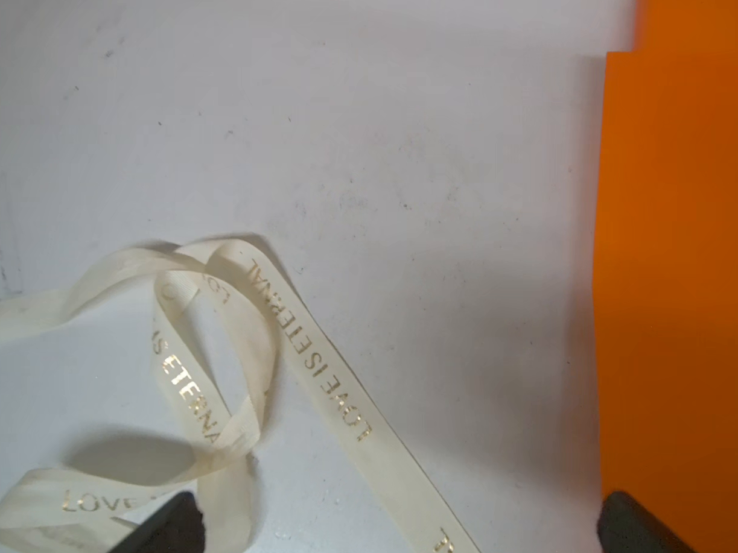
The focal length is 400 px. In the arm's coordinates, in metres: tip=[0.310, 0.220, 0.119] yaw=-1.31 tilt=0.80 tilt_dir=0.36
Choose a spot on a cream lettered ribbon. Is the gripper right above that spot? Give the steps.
Cream lettered ribbon: pixel (59, 518)
Where the gripper would land: (416, 472)
Offset right in the image ≈ -0.185 m
Offset up in the image ≈ -0.021 m
Image right, in the arm's axes = (cos(yaw), sin(yaw)) = (cos(-1.31), sin(-1.31)) = (0.258, -0.966)
Image up, in the arm's axes = (-sin(yaw), cos(yaw)) = (0.966, 0.258)
Move = offset right × image right + offset up × image up = -0.185 × (0.258, -0.966) + (-0.021) × (0.966, 0.258) = (-0.068, 0.173) m
Target = tip + move = (0.310, 0.220) + (-0.068, 0.173) = (0.242, 0.393) m
Distance to move = √((-0.068)² + 0.173²) = 0.186 m
Lined up (within 0.02 m)? 0.186 ≥ 0.02, so no
